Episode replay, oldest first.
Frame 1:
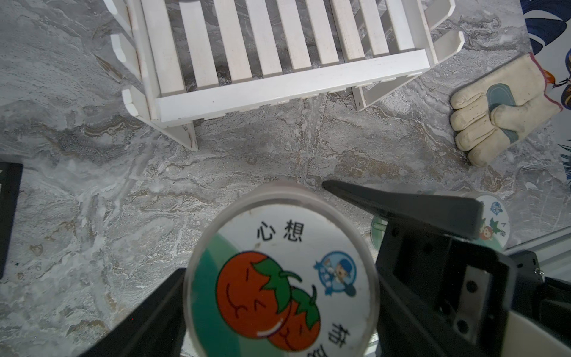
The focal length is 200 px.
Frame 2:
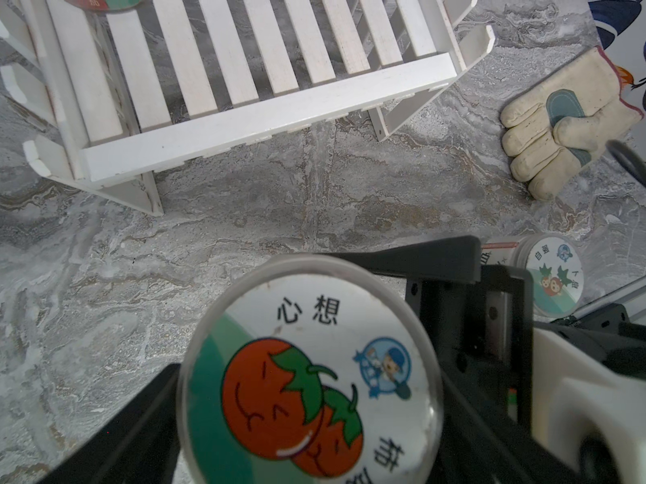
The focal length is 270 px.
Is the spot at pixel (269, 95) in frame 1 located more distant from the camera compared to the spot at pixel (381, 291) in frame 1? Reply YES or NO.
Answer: YES
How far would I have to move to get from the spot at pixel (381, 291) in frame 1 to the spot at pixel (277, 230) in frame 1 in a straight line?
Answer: About 0.05 m apart.
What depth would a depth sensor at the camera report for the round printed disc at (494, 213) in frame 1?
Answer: It's roughly 0.28 m from the lens.
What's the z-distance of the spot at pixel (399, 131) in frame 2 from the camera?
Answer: I'd say 0.36 m.
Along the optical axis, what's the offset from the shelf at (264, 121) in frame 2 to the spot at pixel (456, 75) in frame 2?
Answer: 0.04 m behind.
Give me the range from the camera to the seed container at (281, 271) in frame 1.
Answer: 0.08 m.
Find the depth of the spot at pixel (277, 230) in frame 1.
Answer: The depth is 0.08 m.
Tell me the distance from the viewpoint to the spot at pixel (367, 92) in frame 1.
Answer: 0.33 m from the camera.
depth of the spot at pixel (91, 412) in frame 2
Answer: About 0.27 m.
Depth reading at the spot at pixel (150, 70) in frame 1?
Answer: 0.17 m, roughly.
